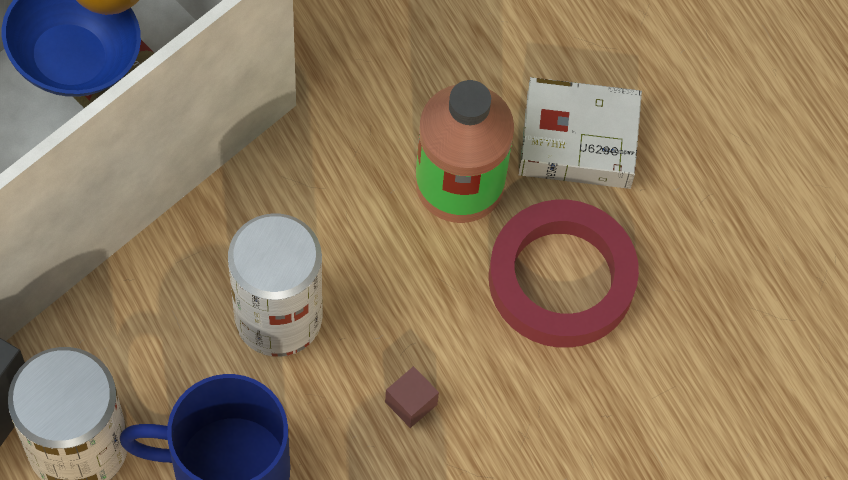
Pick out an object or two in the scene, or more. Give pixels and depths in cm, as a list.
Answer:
- can (276,284): 153.4 cm

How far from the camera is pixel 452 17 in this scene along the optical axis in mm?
1765

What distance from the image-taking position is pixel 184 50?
4.932ft

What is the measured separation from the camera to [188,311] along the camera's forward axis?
5.429ft

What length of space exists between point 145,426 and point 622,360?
366 millimetres

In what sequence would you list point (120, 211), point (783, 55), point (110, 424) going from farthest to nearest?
point (783, 55) > point (120, 211) > point (110, 424)

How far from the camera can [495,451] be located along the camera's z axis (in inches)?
63.76

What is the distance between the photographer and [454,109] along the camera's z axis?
1.573 metres

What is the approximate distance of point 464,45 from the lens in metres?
1.755

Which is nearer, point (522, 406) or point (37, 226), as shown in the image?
point (37, 226)

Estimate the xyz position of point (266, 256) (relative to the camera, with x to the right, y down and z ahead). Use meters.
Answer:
(-0.111, 0.012, 1.543)

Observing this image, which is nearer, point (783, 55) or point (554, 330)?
point (554, 330)

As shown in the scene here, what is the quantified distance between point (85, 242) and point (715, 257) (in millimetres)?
479

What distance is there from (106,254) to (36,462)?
0.187m

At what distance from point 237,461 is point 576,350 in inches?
10.54

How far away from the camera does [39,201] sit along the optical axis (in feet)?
4.943

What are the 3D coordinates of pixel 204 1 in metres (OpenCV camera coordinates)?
(-0.170, -0.185, 1.704)

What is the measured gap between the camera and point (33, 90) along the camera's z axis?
1.721 m
